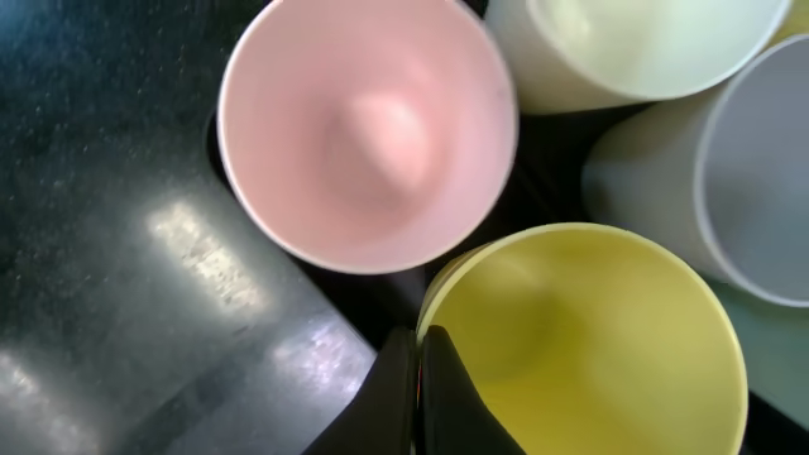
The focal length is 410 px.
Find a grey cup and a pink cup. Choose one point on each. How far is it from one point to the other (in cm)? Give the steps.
Grey cup: at (759, 178), depth ≈ 14.7 cm
Pink cup: at (368, 132), depth ≈ 15.9 cm
Gap in the image plane ≈ 14.4 cm
Depth gap = 15.9 - 14.7 = 1.2 cm
Straight-line distance = √(gap in the image plane² + depth gap²) = √(14.4² + 1.2²) = 14.4 cm
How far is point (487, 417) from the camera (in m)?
0.065
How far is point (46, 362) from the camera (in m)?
0.184
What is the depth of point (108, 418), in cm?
18.8
